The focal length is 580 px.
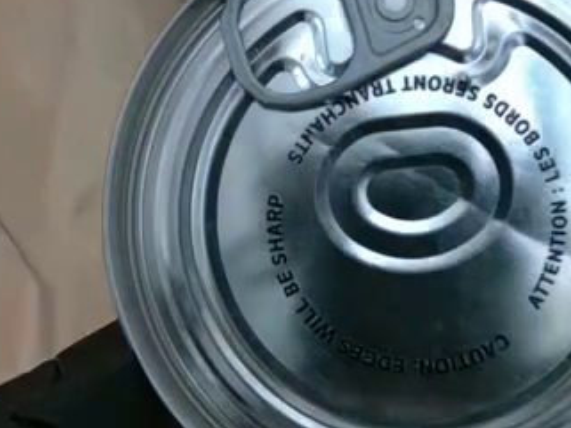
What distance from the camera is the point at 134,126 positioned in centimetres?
8.2

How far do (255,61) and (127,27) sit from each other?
170 millimetres

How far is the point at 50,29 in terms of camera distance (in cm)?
23.2

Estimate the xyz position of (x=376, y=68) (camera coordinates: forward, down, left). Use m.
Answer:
(0.076, -0.019, -0.012)

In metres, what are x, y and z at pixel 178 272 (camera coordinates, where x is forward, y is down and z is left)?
(0.080, 0.008, 0.014)

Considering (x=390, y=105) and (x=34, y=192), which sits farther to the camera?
(x=34, y=192)

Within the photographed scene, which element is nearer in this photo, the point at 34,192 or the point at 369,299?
the point at 369,299

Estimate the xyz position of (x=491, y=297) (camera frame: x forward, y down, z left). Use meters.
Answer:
(0.073, 0.011, -0.027)

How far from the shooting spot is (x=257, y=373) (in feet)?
0.252

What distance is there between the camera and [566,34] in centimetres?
7.4

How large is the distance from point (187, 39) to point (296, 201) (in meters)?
0.027

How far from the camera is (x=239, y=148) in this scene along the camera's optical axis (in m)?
0.080

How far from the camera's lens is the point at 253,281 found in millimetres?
79

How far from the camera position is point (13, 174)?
0.212 meters

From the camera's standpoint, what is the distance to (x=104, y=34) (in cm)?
23.1

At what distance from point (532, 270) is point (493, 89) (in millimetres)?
25

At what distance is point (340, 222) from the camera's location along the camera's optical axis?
0.077 meters

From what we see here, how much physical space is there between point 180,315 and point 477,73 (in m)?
0.051

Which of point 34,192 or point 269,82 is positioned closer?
point 269,82

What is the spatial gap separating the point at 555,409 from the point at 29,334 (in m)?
0.171
